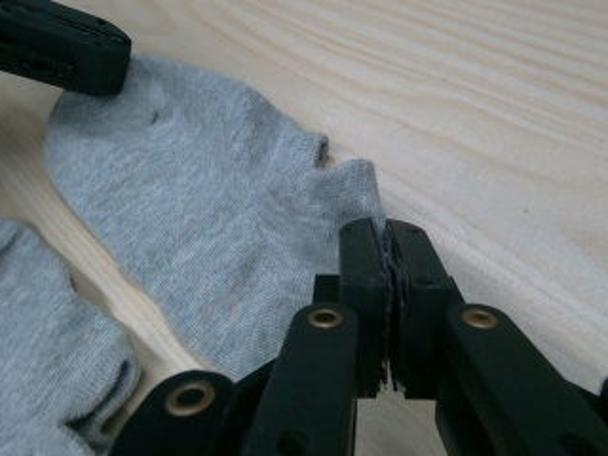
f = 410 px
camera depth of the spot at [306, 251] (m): 0.113
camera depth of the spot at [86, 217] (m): 0.162
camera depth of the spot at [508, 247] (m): 0.117
